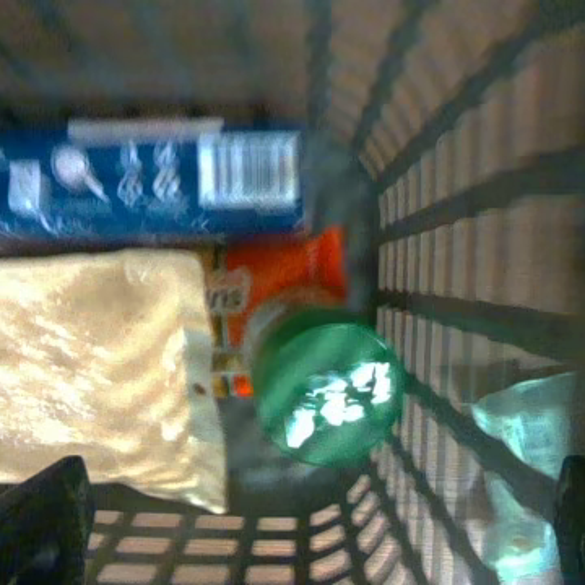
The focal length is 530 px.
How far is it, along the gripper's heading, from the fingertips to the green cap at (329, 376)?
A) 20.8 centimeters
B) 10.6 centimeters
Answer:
B
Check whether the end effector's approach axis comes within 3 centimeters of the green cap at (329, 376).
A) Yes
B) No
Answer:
B
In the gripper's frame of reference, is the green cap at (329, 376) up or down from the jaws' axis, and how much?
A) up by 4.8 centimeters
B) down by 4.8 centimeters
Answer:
B
